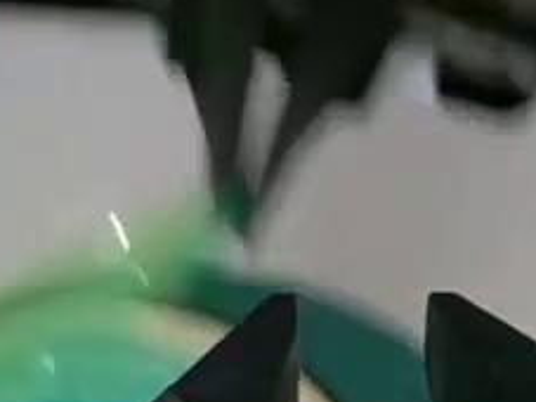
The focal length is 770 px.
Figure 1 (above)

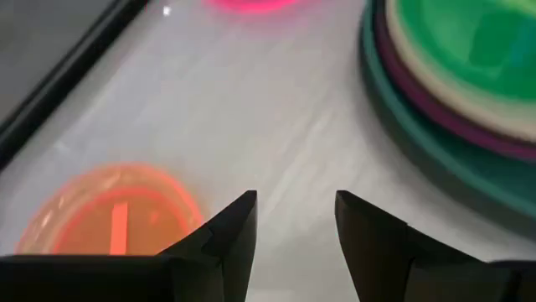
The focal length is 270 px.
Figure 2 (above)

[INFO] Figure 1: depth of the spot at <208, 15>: 216 millimetres
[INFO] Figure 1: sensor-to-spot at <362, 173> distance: 418 millimetres
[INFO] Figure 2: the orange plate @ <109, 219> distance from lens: 217 millimetres
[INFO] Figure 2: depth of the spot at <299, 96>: 220 millimetres
